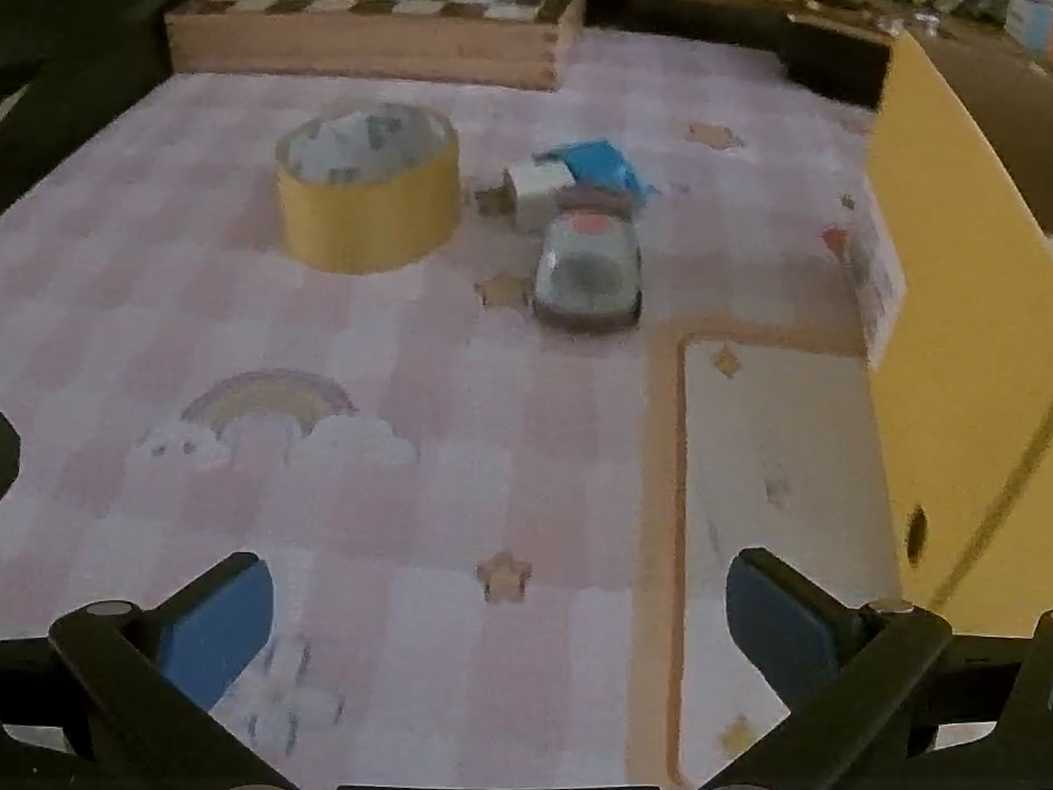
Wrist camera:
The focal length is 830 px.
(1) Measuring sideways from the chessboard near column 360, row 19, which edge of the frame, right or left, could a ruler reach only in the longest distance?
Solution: Right
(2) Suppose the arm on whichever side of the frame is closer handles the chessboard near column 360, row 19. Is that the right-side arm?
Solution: No
